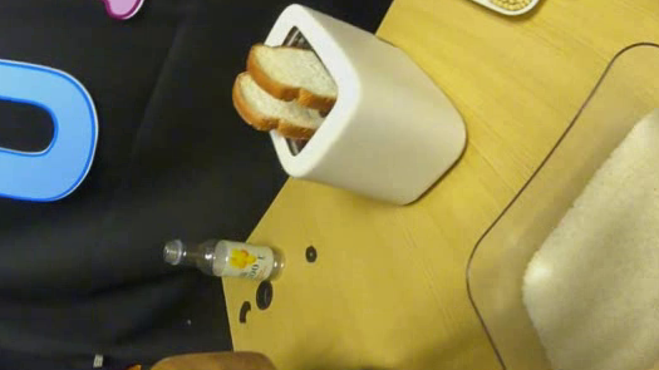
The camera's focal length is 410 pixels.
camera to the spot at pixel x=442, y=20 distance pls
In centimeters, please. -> 45.3 centimeters.
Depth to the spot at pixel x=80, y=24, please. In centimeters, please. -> 45.0 centimeters.
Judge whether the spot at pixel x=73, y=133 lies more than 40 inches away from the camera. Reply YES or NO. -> NO.
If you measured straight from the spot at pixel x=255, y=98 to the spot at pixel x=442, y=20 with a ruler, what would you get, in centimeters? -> 27.7 centimeters.
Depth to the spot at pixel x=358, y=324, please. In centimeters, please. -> 48.6 centimeters.
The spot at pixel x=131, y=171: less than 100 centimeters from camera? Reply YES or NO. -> YES.
